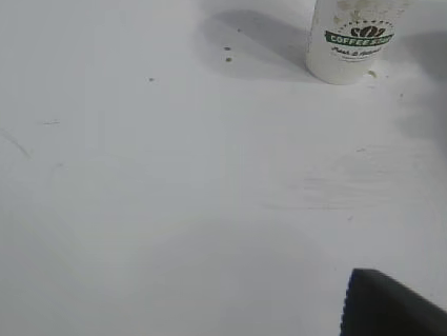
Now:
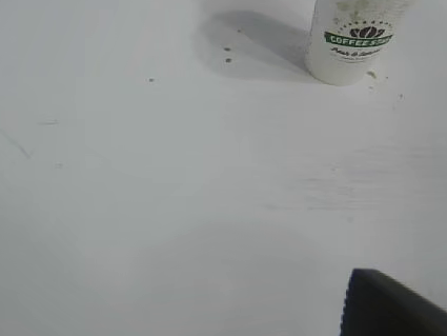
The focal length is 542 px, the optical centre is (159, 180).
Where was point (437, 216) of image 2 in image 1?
[437, 216]
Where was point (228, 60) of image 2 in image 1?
[229, 59]
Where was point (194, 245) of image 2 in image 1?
[194, 245]
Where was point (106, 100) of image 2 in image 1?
[106, 100]
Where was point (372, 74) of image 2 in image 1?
[373, 73]
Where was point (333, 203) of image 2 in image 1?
[334, 203]
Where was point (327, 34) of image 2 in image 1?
[328, 33]
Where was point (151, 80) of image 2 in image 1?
[151, 80]
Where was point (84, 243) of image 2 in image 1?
[84, 243]
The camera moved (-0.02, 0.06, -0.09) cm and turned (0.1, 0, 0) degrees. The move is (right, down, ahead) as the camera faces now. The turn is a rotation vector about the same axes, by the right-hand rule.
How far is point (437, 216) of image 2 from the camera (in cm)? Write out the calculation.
Match in image 1: (437, 216)
Lens distortion: small
Without the rotation = (437, 216) rotated by (-0.1, 0, 0) degrees = (437, 217)
Parallax in y = 217 - 216 = 1 px, too small to triangulate
Depth by eye ~ 39.7 cm
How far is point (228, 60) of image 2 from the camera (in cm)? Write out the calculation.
Match in image 1: (229, 59)
Lens distortion: small
Without the rotation = (229, 59) rotated by (-0.1, 0, 0) degrees = (229, 60)
Parallax in x = 229 - 228 = 1 px, too small to triangulate
Depth by eye ~ 47.7 cm
